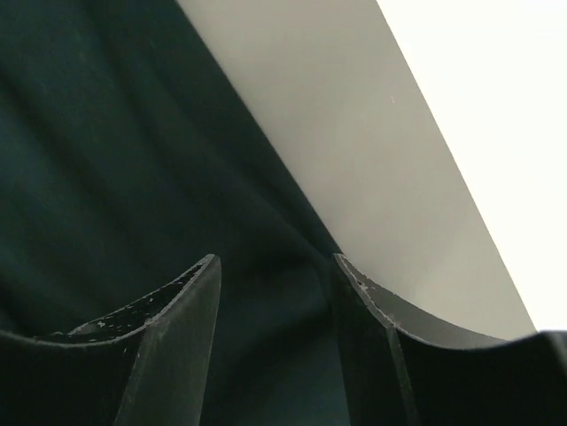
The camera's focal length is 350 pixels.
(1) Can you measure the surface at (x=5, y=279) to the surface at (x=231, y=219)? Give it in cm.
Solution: 9 centimetres
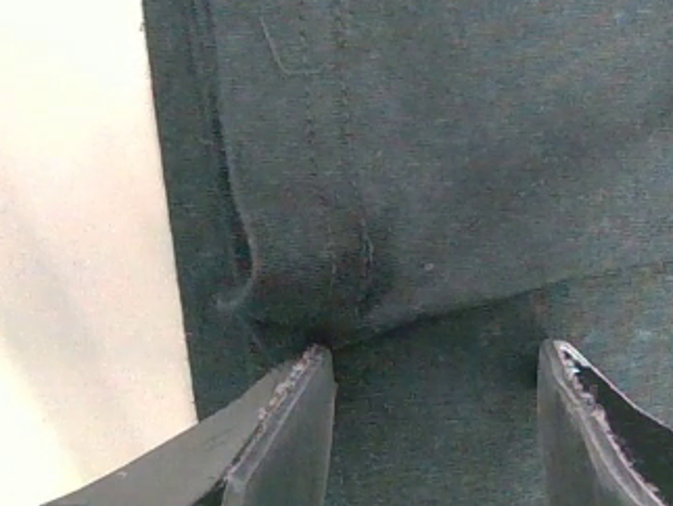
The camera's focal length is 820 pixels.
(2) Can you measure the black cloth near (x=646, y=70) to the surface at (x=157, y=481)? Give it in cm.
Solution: 10 centimetres
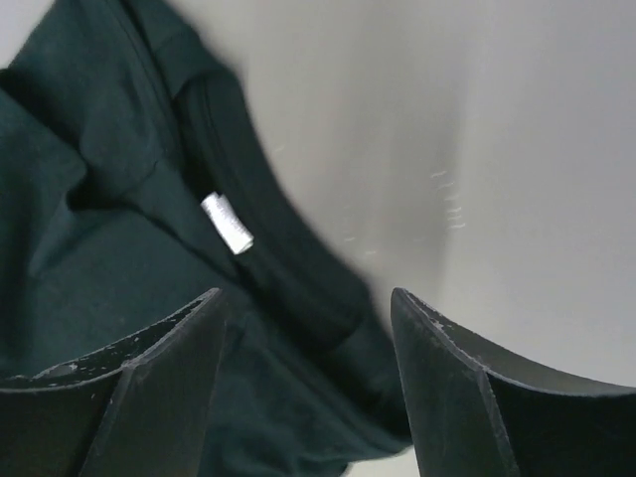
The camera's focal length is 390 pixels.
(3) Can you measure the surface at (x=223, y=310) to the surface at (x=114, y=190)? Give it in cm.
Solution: 11 centimetres
